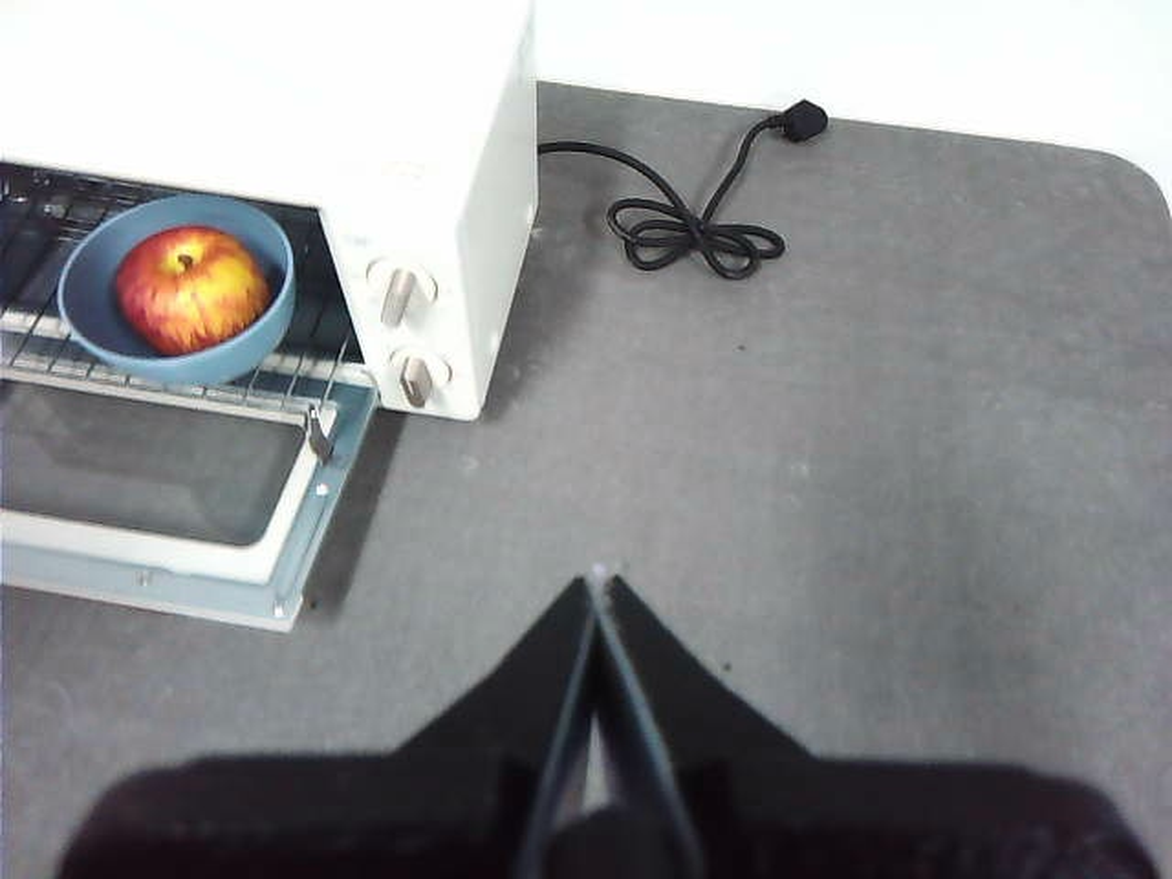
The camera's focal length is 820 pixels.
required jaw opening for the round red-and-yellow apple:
72 millimetres
